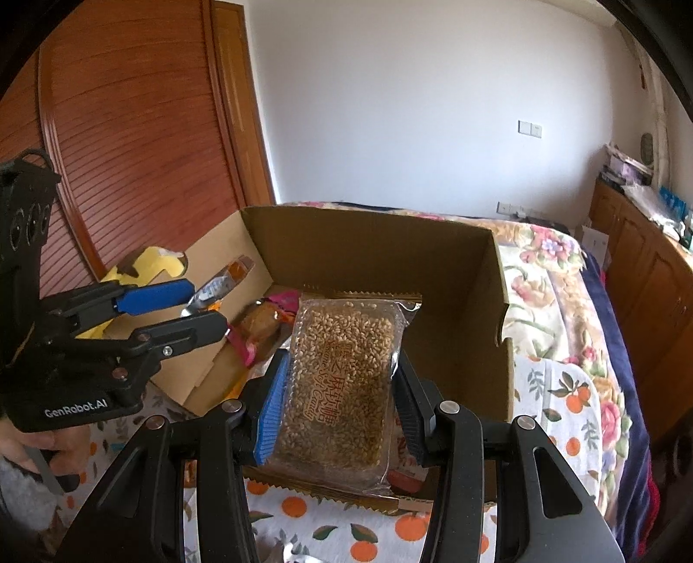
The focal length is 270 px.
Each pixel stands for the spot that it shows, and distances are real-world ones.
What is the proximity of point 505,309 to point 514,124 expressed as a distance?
5.749 feet

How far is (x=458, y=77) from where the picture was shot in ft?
3.69

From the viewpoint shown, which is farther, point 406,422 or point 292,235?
point 292,235

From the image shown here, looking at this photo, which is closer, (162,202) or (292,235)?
(292,235)

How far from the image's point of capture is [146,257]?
534 mm

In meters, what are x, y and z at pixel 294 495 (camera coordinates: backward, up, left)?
(-0.171, -0.174, 0.038)

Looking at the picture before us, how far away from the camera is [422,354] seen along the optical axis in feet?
0.87

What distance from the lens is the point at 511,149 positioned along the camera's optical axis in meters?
1.28

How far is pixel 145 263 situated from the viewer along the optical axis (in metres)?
0.52

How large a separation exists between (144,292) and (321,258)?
0.692 ft

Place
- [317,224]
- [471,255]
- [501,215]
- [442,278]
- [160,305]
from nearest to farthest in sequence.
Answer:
[160,305] → [471,255] → [442,278] → [317,224] → [501,215]

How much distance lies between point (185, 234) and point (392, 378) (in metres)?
0.97

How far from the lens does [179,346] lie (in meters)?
0.11

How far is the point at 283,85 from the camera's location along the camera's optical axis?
1.52 meters

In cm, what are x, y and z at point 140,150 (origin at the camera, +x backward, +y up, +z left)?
(-57.5, 42.5, 61.9)

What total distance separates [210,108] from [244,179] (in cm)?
36.3

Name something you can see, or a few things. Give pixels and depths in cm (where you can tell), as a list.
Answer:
- clear sesame candy pack [342,381]
- floral bedspread [559,277]: 68.7 cm
- orange-patterned cloth [312,520]

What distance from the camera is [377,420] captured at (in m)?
0.09
